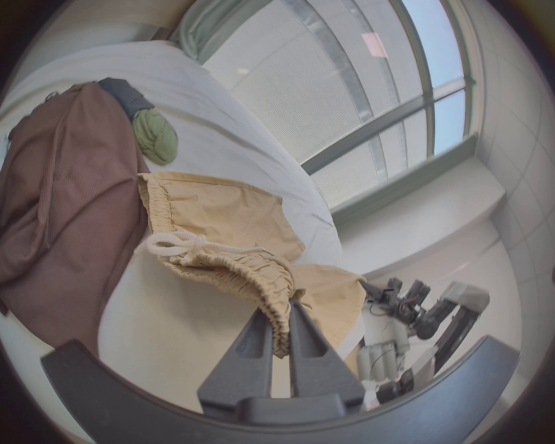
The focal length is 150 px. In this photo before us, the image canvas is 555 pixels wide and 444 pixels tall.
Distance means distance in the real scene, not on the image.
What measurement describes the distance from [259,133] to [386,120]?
4.092 feet

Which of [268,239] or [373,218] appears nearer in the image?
[268,239]

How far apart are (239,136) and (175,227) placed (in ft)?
1.712

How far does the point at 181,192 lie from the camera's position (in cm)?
22.1

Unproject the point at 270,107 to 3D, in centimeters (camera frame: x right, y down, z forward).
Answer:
(-5.3, -93.0, 102.7)

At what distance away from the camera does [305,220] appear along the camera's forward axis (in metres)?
0.749

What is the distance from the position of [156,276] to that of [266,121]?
4.373ft

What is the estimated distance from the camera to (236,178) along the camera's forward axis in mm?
425

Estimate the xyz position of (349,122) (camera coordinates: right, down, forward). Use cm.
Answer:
(68.3, -94.6, 118.0)

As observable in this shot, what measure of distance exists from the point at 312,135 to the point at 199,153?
1248 millimetres

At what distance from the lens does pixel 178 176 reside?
0.248 m

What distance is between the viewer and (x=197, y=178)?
0.287 meters

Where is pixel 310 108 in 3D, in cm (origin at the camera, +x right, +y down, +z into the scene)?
(27.9, -95.8, 106.1)

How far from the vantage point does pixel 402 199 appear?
1684 mm

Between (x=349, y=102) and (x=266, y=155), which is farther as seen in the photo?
(x=349, y=102)

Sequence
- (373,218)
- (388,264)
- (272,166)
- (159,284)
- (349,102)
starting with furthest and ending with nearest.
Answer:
(373,218)
(388,264)
(349,102)
(272,166)
(159,284)

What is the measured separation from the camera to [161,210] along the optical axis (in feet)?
0.548

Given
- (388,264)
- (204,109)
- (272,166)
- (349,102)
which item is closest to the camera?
(204,109)

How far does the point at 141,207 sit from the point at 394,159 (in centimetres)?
211.7

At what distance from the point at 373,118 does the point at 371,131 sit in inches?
6.53

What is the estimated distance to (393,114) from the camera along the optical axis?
1012mm

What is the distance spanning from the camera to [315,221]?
893 millimetres

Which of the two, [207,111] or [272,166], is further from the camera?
[272,166]
